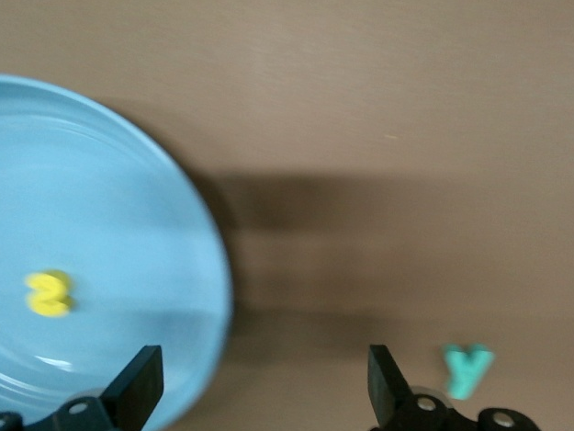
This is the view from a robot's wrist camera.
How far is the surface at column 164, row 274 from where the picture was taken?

Close to 19.0 cm.

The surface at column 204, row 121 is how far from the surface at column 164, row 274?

Just about 8.3 cm.

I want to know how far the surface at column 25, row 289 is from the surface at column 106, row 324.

Estimated: 4.8 cm.

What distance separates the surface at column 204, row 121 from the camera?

17.8 cm, roughly.

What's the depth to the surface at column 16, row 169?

About 17.9 cm.

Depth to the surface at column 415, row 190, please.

Looks like 18.4 cm.

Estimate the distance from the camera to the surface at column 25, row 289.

Around 19.4 cm.

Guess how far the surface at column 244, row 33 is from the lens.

Its depth is about 16.9 cm.

